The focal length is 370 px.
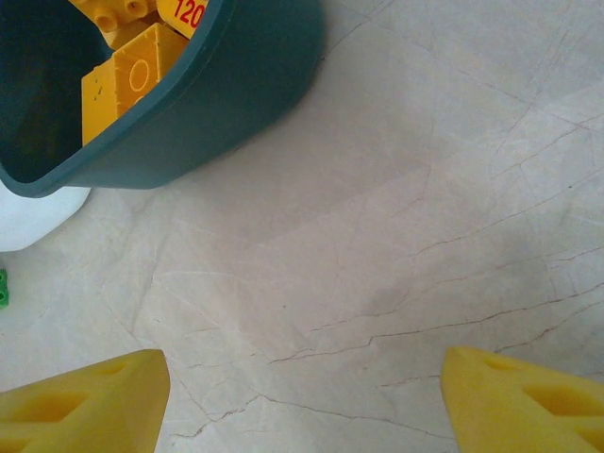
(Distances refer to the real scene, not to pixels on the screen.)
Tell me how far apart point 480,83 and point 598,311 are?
7.6 centimetres

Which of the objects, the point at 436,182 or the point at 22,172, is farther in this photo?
the point at 22,172

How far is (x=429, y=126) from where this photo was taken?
0.128 m

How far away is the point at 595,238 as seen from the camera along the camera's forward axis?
0.102m

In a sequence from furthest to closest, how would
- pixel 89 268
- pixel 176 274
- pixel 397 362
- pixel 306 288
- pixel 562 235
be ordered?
pixel 89 268 > pixel 176 274 > pixel 306 288 > pixel 397 362 > pixel 562 235

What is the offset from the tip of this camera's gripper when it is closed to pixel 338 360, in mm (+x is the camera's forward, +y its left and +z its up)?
(51, -14, -17)

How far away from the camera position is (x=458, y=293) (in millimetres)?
121

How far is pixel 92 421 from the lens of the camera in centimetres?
6.1

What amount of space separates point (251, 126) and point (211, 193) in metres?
0.046

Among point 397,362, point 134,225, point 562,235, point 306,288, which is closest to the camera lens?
point 562,235

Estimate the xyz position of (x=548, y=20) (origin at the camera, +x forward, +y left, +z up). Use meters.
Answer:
(0.110, -0.075, 0.062)

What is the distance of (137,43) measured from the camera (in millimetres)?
155

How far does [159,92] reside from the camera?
0.104 metres

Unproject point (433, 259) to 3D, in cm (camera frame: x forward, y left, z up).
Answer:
(12.6, -4.6, -1.1)

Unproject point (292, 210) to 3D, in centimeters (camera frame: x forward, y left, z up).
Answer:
(15.7, 0.2, 0.7)

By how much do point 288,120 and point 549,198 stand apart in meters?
0.101

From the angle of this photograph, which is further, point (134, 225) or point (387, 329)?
point (134, 225)

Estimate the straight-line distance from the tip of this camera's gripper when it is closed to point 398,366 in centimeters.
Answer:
5.3

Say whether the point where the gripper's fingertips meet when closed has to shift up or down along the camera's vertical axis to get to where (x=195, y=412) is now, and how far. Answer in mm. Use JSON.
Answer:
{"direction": "down", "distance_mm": 58}

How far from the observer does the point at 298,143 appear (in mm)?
157

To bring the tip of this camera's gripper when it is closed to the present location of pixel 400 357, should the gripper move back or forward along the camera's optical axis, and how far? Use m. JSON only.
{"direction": "forward", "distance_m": 0.038}

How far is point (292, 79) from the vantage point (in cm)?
14.0

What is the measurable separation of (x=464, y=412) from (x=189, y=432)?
0.153 meters

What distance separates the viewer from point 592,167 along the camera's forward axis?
10.3cm

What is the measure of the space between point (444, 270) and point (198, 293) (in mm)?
118

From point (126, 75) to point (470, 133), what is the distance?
15.4 centimetres

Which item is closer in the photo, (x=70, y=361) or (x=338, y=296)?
(x=338, y=296)
